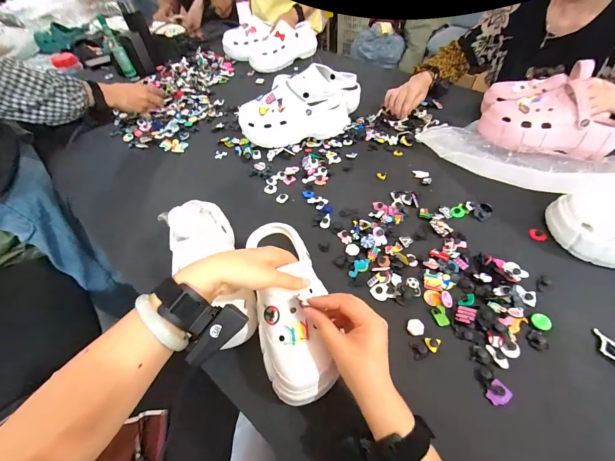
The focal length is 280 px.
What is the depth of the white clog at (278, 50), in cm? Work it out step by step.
Opposite edges: (248, 62), (315, 32)
True size ≈ 26.4 cm
Size in pixels = √((315 - 248)² + (62 - 32)²) = 73 px
Depth = focal length · true size / size in pixels = 280 · 26.4 / 73 = 101.3 cm
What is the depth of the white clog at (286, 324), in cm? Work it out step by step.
Opposite edges: (279, 222), (306, 404)
True size ≈ 25.8 cm
Size in pixels = √((306 - 279)² + (404 - 222)²) = 184 px
Depth = focal length · true size / size in pixels = 280 · 25.8 / 184 = 39.3 cm
